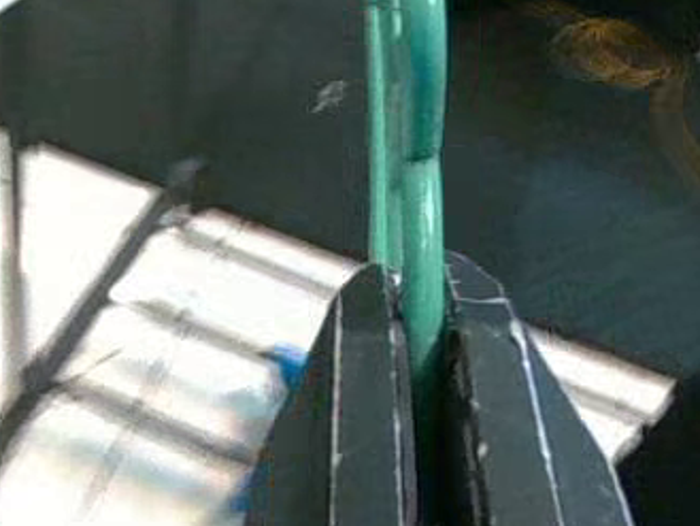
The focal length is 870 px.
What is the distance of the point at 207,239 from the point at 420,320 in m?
0.962

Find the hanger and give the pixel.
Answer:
[409, 96]

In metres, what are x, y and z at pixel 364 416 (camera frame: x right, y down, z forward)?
(0.001, 0.012, 0.072)

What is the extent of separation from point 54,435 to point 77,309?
0.413 ft

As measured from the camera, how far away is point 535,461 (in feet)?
0.239

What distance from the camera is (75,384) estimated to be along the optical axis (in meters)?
0.889

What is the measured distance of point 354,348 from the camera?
7.9 cm

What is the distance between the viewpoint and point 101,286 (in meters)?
0.910

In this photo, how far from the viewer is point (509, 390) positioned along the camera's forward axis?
7.9 cm

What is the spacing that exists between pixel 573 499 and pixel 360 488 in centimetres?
1.7

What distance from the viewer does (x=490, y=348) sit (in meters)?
0.083

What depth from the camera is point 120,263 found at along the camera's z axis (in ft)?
3.031

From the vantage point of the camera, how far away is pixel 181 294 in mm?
984

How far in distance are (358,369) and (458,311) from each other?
15mm

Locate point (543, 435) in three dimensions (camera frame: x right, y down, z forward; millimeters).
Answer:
(16, 14, 75)
